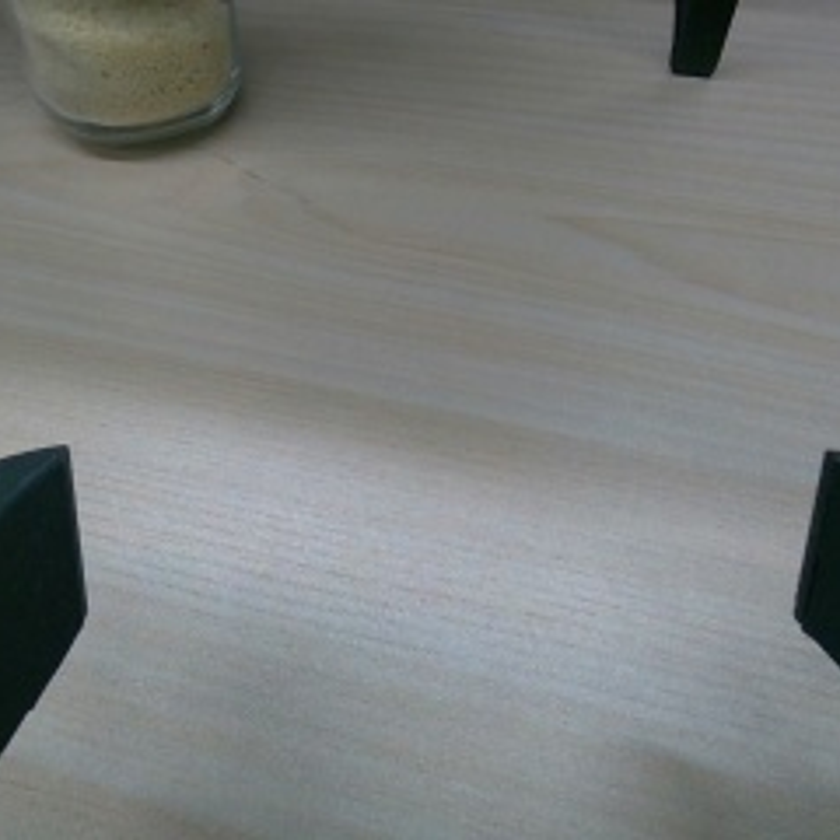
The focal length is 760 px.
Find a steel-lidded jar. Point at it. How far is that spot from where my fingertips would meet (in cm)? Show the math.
Where the fingertips would meet: pixel (426, 464), depth ~ 11.2 cm
Steel-lidded jar: pixel (134, 61), depth ~ 26.4 cm
Forward = object depth - fingertip depth = 26.4 - 11.2 = 15.2 cm
Right of the fingertips ~ -9.0 cm
Down from the fingertips ~ -13.2 cm
Total distance = sqrt(forward**2 + right**2 + down**2) = sqrt(15.2**2 + (-9.0)**2 + (-13.2)**2) = 22.1 cm
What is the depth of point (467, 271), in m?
0.242
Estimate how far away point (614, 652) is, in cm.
15.9
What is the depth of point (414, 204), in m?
0.265
